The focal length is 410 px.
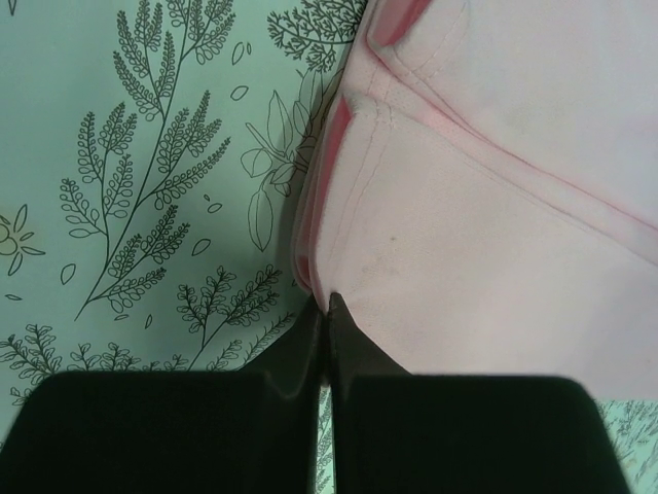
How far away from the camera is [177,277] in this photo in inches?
4.97

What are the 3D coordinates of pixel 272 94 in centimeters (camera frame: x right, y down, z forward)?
(-1.7, -4.7, 11.9)

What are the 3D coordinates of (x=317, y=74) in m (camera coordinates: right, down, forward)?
(-0.004, -0.054, 0.123)

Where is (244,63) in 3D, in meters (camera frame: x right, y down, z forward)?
(-0.024, -0.053, 0.113)

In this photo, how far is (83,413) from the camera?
0.032 m

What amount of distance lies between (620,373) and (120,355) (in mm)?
323

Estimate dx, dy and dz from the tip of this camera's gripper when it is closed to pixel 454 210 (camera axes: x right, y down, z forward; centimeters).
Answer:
(5.2, -3.6, 1.3)

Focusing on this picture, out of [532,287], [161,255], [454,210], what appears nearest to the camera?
[161,255]

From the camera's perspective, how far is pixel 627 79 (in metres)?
0.180

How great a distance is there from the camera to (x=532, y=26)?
14.8 cm

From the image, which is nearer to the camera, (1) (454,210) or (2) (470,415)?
(2) (470,415)

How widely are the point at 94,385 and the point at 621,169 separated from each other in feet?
0.789

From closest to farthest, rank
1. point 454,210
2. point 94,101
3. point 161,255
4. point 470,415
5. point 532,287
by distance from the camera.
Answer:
point 470,415, point 94,101, point 161,255, point 454,210, point 532,287

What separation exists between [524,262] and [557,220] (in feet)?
0.084

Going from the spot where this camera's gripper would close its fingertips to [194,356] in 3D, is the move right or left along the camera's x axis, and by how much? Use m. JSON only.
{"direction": "left", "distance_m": 0.045}

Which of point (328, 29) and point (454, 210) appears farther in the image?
point (454, 210)

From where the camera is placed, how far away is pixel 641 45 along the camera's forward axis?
176mm

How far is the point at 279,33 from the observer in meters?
0.114

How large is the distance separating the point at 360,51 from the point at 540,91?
8.3 cm

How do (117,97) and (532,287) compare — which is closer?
(117,97)

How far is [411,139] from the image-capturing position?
0.141 m

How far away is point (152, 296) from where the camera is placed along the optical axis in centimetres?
12.5

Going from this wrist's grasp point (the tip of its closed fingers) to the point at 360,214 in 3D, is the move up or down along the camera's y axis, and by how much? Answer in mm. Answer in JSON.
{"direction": "up", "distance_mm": 32}

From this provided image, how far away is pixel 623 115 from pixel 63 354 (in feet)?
0.809

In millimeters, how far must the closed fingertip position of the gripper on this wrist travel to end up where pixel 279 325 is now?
19

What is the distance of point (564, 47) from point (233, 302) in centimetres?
16.2

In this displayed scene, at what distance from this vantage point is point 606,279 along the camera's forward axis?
23.1cm
